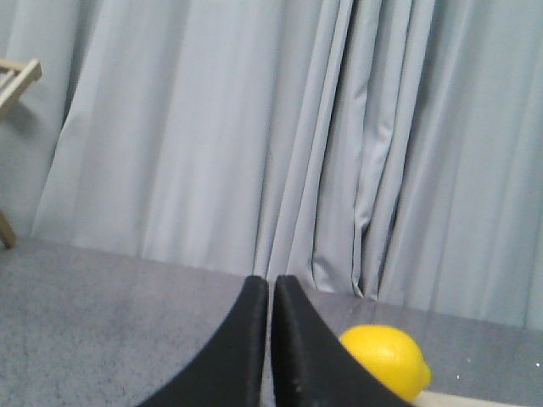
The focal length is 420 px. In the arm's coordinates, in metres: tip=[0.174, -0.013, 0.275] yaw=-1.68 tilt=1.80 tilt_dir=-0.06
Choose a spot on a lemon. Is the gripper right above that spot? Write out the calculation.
Lemon: at (386, 360)
Spot straight below the gripper: below the image
Error right in the image ≈ 0.135 m
Error up in the image ≈ 0.231 m
Image right, in the arm's axes = (cos(yaw), sin(yaw)) = (cos(-1.68), sin(-1.68)) = (-0.109, -0.994)
Image up, in the arm's axes = (-sin(yaw), cos(yaw)) = (0.994, -0.109)
Move = error right × image right + error up × image up = 0.135 × (-0.109, -0.994) + 0.231 × (0.994, -0.109) = (0.215, -0.159) m
Target = tip + move = (0.174, -0.013) + (0.215, -0.159) = (0.389, -0.172) m
Length of the move = √(0.215² + (-0.159)²) = 0.267 m
Lined up (within 0.02 m)? 0.267 ≥ 0.02, so no
